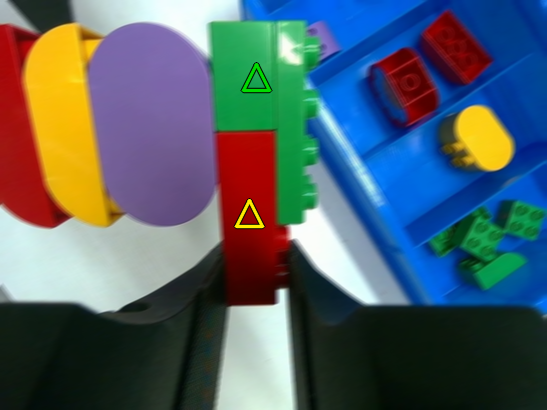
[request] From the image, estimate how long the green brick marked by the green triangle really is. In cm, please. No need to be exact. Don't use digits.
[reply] three centimetres
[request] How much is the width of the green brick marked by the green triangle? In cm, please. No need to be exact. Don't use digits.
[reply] two centimetres
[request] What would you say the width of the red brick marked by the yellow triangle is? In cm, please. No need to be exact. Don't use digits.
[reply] two centimetres
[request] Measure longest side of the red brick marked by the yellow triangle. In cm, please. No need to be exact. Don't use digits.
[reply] six centimetres
